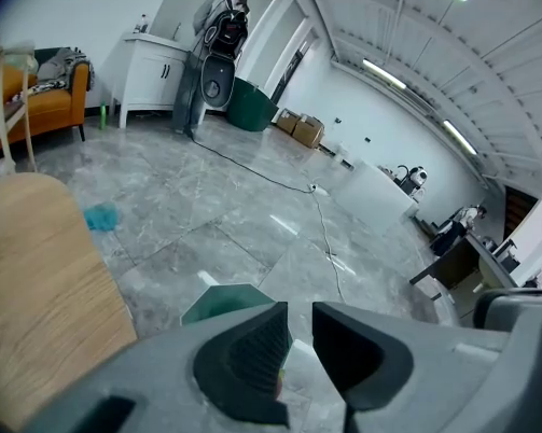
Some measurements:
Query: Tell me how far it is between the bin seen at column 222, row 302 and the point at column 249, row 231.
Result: around 53.5 centimeters
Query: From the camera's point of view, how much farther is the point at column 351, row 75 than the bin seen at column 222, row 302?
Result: around 324.0 centimeters
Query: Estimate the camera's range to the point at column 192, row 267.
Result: around 63.2 centimeters
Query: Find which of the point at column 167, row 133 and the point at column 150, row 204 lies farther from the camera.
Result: the point at column 167, row 133
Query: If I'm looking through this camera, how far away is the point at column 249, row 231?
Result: around 91.9 centimeters
